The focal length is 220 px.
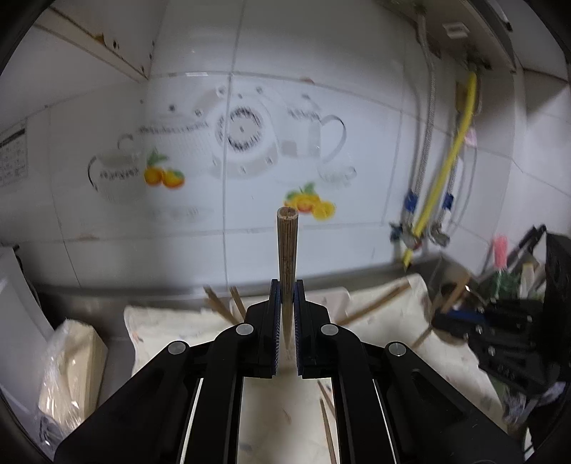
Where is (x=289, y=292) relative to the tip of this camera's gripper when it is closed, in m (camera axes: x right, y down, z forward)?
(0.001, -0.001, -0.015)

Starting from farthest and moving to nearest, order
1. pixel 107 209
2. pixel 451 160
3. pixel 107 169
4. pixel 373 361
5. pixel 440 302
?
pixel 440 302
pixel 451 160
pixel 107 209
pixel 107 169
pixel 373 361

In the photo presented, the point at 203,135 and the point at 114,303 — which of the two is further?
the point at 114,303

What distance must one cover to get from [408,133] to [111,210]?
0.574 metres

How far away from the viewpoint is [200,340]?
1.190ft

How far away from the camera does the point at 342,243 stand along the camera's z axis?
442mm

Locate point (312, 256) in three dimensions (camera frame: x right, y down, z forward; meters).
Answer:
(0.048, 0.052, 0.431)

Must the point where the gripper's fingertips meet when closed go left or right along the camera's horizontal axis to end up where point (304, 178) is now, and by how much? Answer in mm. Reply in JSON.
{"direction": "right", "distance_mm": 28}

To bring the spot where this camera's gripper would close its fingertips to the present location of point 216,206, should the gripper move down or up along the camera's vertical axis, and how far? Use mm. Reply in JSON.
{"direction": "up", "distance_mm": 73}

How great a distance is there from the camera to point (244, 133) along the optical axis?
11.60 inches

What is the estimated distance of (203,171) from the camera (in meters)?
0.299

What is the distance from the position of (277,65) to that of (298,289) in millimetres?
315

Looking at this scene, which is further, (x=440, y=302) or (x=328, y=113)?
(x=440, y=302)

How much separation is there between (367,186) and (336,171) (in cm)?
8.0

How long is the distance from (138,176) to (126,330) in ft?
1.021

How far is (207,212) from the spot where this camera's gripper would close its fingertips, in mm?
241

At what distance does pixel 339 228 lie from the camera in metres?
0.423

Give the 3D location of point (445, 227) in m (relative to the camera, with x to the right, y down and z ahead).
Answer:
(0.496, -0.009, 0.561)

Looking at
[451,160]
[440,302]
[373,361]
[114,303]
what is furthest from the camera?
[440,302]

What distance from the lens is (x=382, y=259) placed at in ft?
1.664

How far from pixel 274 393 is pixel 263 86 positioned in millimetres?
489

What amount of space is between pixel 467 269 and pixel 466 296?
0.305ft

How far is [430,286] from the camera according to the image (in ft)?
1.989

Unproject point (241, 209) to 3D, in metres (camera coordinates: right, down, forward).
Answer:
(-0.073, -0.034, 0.343)

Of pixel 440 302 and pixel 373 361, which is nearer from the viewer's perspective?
pixel 373 361

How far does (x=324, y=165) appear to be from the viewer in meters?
0.356

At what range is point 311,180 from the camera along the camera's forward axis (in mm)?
361
